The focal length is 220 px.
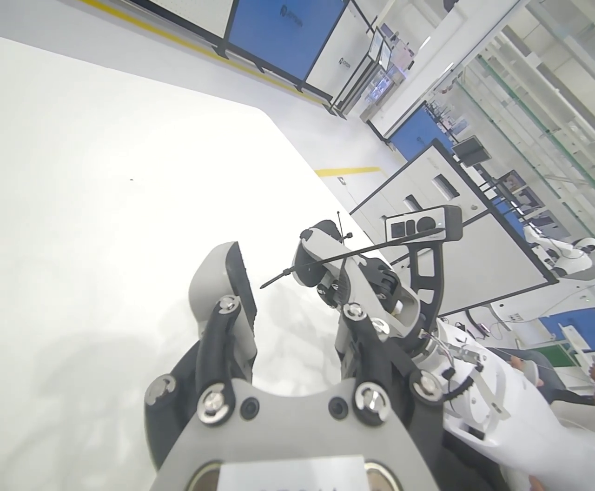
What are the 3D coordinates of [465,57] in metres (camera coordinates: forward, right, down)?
(2.648, 2.316, -2.661)

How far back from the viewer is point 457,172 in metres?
0.807

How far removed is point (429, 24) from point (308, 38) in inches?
80.46

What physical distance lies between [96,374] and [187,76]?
1.962m

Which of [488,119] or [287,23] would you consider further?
[488,119]

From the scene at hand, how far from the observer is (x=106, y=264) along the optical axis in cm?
19.5

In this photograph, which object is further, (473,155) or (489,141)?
(489,141)

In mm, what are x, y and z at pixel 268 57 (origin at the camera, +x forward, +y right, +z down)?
(2165, -221, -2079)

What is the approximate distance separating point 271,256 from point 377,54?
339.7 cm

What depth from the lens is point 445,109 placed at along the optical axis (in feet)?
10.588

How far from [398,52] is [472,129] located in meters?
1.603

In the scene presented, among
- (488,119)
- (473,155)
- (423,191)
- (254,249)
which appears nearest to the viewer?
(254,249)

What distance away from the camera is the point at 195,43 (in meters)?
1.732

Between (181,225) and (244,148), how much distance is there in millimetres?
243

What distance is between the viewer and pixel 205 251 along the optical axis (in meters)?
0.263

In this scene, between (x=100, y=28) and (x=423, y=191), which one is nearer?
(x=423, y=191)

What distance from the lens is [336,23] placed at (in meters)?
2.197

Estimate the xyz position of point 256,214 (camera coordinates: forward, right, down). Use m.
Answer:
(0.350, -0.055, -0.072)

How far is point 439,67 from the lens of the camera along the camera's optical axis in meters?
2.831

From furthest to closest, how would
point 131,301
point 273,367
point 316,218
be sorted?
point 316,218
point 273,367
point 131,301

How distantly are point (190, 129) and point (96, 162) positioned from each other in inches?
6.50

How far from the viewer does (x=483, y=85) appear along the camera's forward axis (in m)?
2.923

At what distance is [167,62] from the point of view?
1395mm
